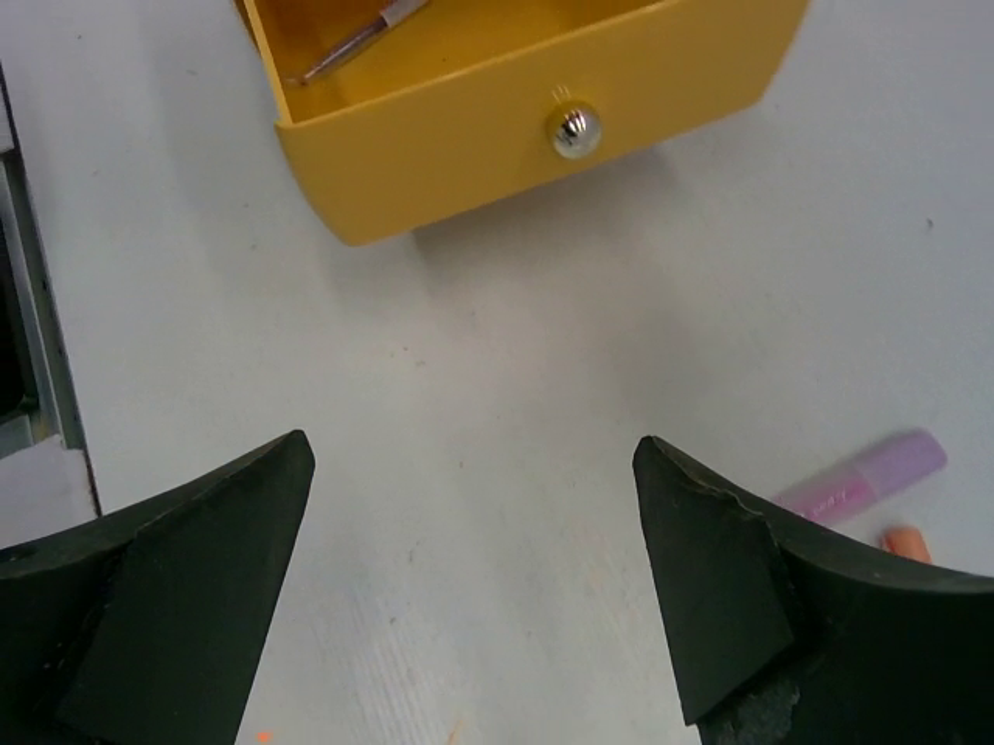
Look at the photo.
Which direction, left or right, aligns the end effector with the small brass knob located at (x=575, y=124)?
right
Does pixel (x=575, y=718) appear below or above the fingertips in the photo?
below
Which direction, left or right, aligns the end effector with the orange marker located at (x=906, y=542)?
right
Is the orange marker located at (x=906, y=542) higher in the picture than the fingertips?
no
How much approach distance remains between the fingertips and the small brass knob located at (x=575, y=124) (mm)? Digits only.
156
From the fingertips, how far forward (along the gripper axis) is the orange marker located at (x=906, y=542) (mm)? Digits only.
48
